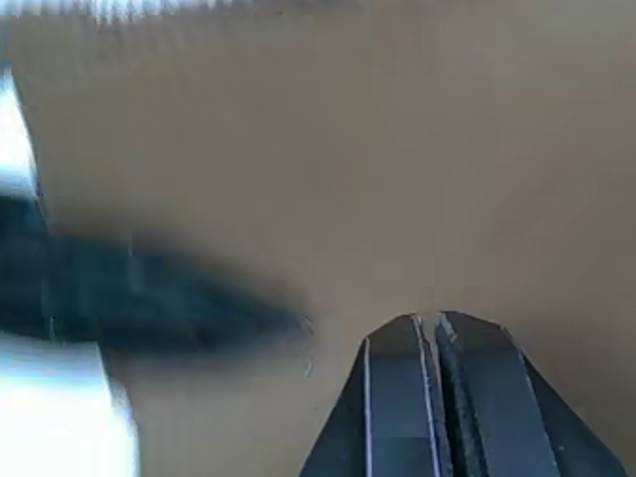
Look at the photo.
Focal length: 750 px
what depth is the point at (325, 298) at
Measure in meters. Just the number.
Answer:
0.110
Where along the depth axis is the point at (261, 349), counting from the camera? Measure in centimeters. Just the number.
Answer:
11.4
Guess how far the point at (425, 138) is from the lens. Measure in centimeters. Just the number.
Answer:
9.8
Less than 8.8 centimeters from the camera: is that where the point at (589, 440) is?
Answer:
Yes.
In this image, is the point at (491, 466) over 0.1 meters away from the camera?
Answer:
No.
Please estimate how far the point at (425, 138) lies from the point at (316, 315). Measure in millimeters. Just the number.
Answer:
31
